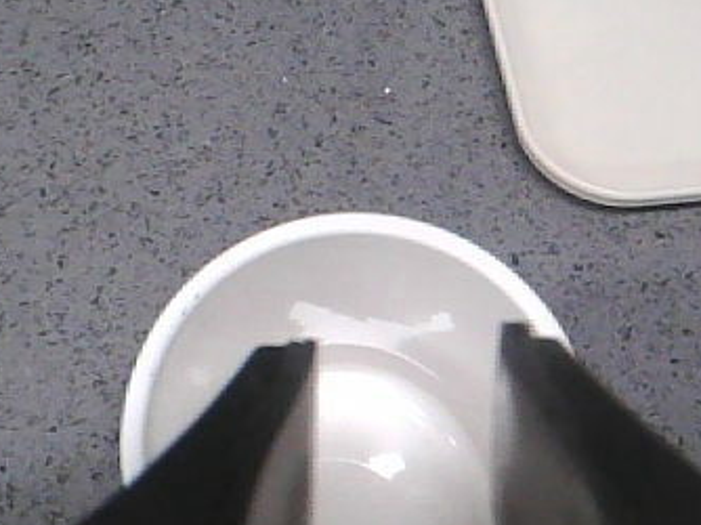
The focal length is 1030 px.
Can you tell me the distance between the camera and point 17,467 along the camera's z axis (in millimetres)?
288

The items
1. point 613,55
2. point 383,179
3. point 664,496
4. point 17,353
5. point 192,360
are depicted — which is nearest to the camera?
point 664,496

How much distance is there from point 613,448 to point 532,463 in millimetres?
13

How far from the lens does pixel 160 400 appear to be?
225 mm

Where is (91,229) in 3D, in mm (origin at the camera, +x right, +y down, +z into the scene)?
(-79, -10, 320)

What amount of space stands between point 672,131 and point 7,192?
0.22 meters

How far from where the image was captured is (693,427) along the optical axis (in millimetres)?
304

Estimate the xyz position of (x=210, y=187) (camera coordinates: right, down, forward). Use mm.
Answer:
(-44, -24, 329)

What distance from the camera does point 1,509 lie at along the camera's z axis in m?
0.28

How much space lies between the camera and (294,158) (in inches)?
13.23

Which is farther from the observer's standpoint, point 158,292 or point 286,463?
point 158,292

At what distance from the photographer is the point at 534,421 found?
0.335ft

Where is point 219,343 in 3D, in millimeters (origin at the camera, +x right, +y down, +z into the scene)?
(-30, 18, 240)

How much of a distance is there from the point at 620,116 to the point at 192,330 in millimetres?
189

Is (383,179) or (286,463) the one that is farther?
(383,179)

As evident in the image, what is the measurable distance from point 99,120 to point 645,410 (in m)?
0.19

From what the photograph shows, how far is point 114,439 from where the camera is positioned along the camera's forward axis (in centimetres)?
29.2

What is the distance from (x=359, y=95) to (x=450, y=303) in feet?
0.43

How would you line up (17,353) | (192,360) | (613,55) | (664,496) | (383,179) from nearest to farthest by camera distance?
(664,496), (192,360), (17,353), (383,179), (613,55)

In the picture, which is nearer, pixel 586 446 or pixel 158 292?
pixel 586 446

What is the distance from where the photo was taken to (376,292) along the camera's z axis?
243mm

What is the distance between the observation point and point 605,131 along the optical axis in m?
0.35

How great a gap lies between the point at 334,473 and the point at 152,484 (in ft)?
0.68
